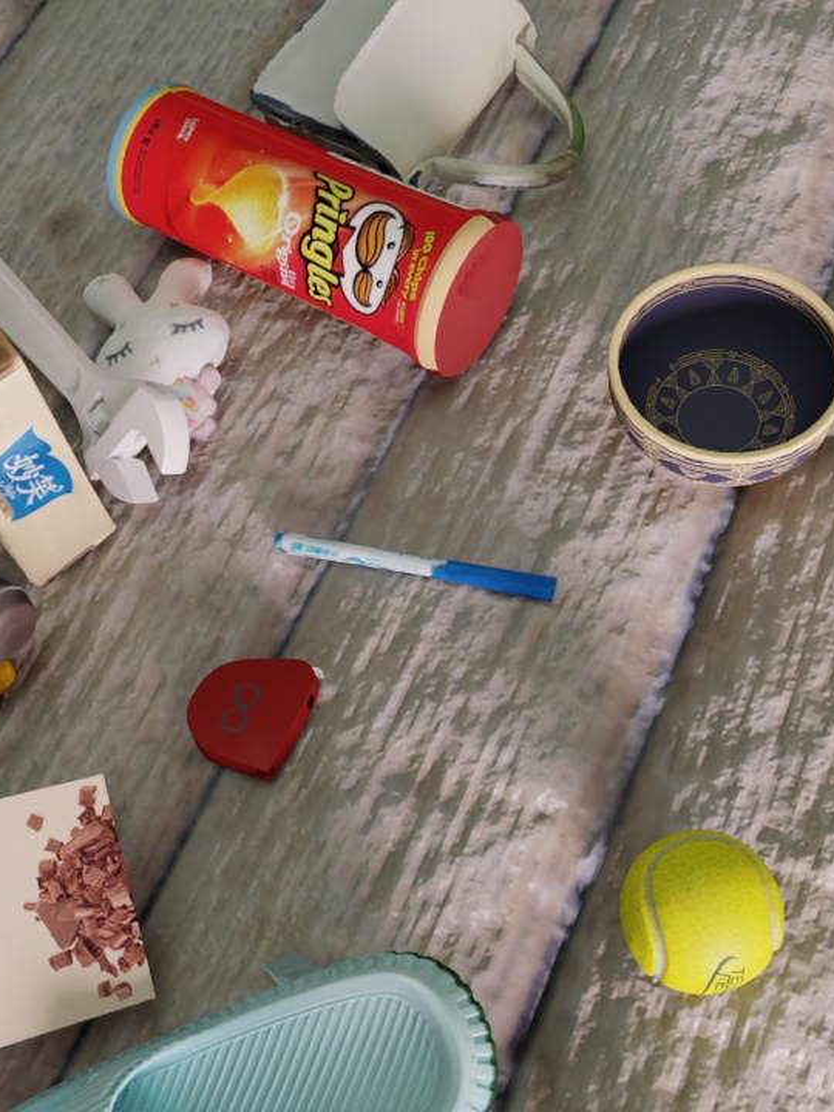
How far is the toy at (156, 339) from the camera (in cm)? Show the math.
Edge pixels: (195, 258), (195, 441)
Real size ≈ 9.7 cm
Size in the image = 441 - 258 = 183 px
Focal length ≈ 1420 px
Depth = focal length * real size / size in the image = 1420 * 9.7 / 183 = 75.3 cm
